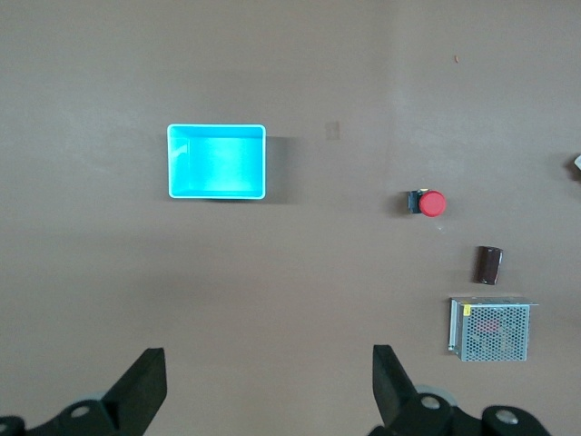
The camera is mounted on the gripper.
what correction lines the end effector up with the red button? horizontal and vertical -> right: 0.213 metres / up: 0.060 metres
How far ahead of the fingertips is the red button, measured along the gripper's pointing direction? -> approximately 0.356 metres
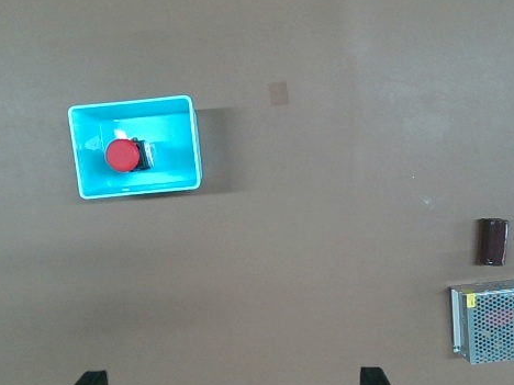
what correction lines the end effector up with the red button? horizontal and vertical -> left: 0.152 metres / up: 0.107 metres
How far ahead of the fingertips is the red button, measured along the gripper's pointing direction? -> approximately 0.332 metres
